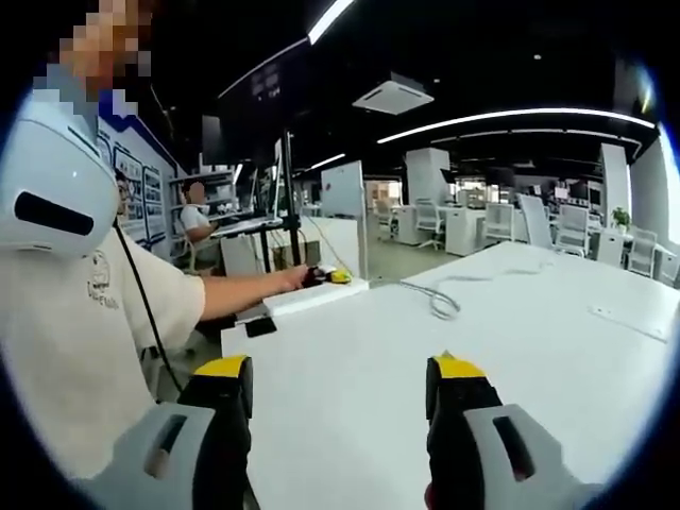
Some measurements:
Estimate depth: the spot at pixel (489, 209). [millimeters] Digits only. 2936
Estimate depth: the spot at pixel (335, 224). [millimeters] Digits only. 1955
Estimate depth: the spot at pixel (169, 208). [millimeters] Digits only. 3541
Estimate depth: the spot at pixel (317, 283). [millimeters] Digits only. 522
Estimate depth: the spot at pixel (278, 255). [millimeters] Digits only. 1742
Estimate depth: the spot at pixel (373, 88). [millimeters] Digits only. 2358
